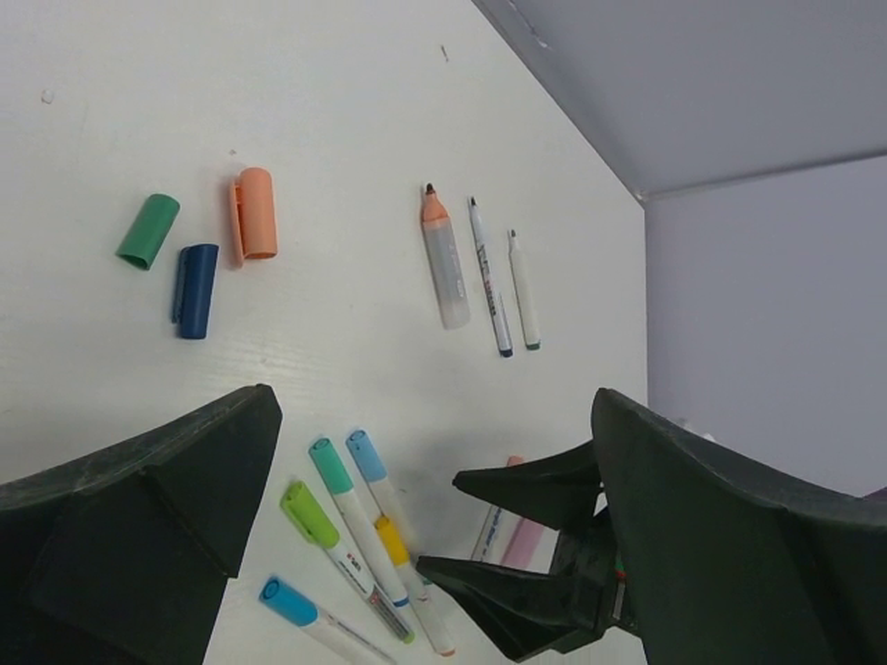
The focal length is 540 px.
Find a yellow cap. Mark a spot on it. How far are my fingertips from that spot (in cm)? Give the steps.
Where the fingertips would meet: pixel (432, 396), depth ≈ 15.0 cm
Yellow cap: pixel (385, 529), depth ≈ 32.2 cm
Ahead = object depth - fingertip depth = 32.2 - 15.0 = 17.2 cm
Right of the fingertips ≈ -3.3 cm
Down from the fingertips ≈ 9.8 cm
Distance = √(ahead² + right² + down²) = √(17.2² + (-3.3)² + 9.8²) = 20.1 cm
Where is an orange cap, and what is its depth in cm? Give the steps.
Location: (254, 222)
Edges: (249, 168), (256, 258)
Size in pixels = √((256 - 249)² + (258 - 168)²) = 90 px
Physical size ≈ 4.1 cm
Distance = focal length × physical size / size in pixels = 540 × 4.1 / 90 = 24.6 cm
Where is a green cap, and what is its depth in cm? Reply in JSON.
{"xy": [300, 504], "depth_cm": 26.9}
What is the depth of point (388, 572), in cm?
31.8
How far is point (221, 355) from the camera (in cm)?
24.6
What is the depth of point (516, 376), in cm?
48.4
